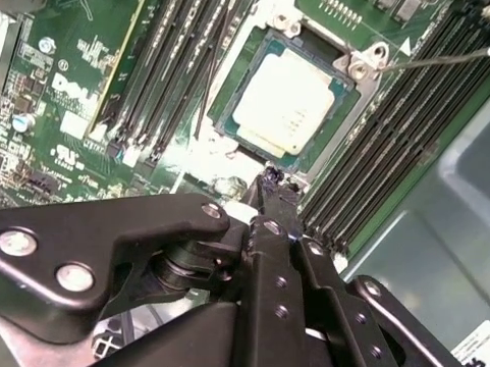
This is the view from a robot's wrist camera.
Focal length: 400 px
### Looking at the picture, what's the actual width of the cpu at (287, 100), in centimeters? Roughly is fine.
The span of the cpu at (287, 100) from edge to edge is 4 cm.

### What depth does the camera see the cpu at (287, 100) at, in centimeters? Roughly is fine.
The camera is separated from the cpu at (287, 100) by 21 cm.

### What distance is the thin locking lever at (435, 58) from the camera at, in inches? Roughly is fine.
The depth of the thin locking lever at (435, 58) is 8 in.

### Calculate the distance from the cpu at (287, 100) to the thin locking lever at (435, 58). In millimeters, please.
Going straight from the cpu at (287, 100) to the thin locking lever at (435, 58) covers 77 mm.

